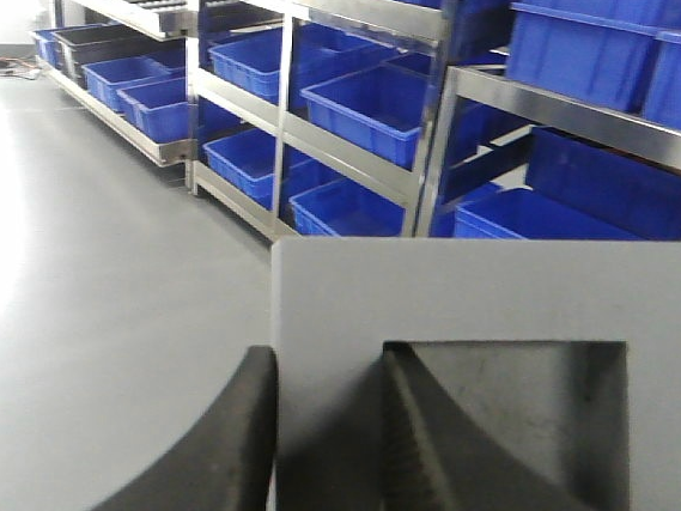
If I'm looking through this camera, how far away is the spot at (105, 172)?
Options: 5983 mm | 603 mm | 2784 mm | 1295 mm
2784 mm

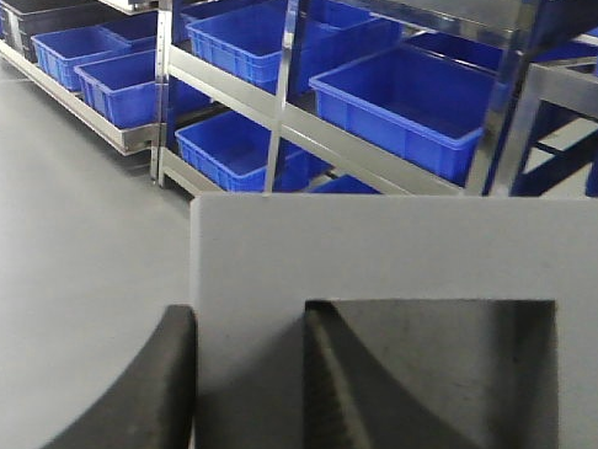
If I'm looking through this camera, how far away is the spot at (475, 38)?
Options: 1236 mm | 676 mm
1236 mm

